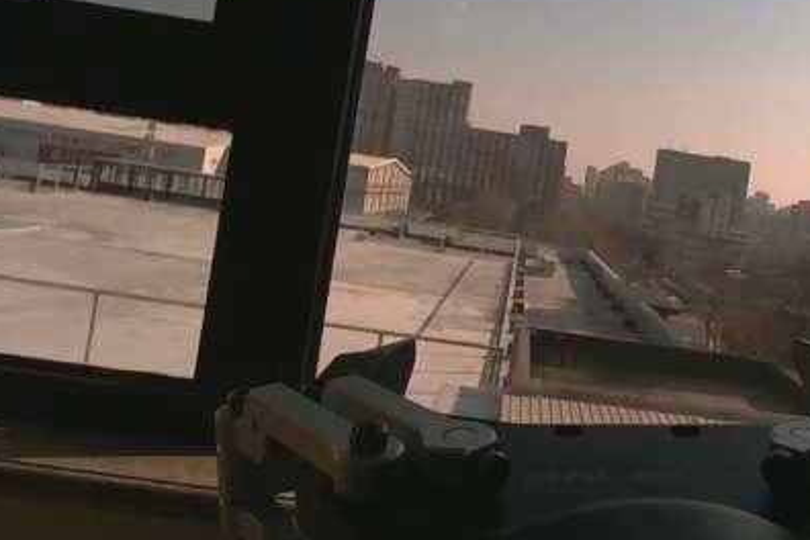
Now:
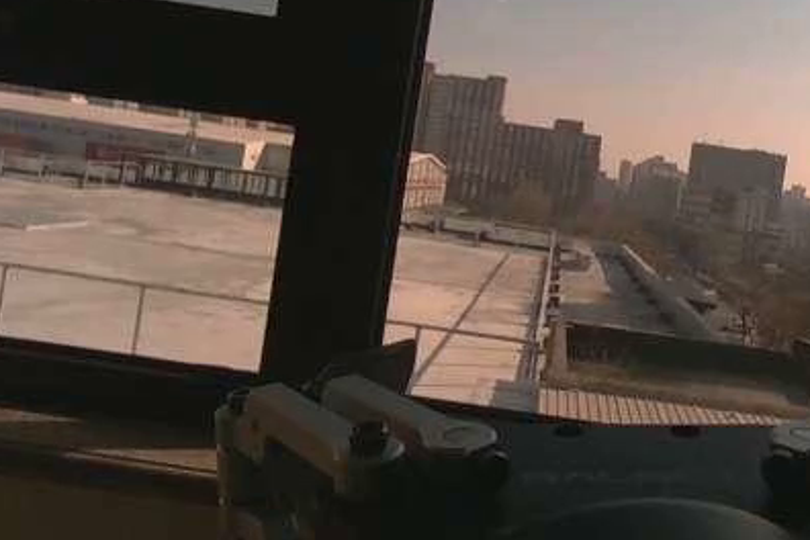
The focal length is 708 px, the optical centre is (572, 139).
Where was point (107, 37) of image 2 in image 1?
[63, 38]
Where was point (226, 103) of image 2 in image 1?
[185, 106]
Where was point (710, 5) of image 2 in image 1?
[675, 12]
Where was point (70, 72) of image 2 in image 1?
[24, 73]
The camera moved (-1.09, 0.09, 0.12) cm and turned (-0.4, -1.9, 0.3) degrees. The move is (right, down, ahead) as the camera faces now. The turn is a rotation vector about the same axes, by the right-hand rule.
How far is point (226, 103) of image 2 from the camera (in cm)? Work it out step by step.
Same point in image 1: (185, 106)
Lens distortion: small
Corrected for the turn = (185, 106) rotated by (0.4, 1.9, -0.3) degrees = (215, 104)
Shift in x = 215 - 226 = -11 px
Pixels from centre = 215 - 572 = -357 px
Depth = (focal length * move right - pixels from centre * move ahead) / shift = (708 * (-1.09) - (-357) * 0.12) / (-11) = (-771.72 - (-42.84)) / (-11) = -728.88 / (-11) = 66.3 cm
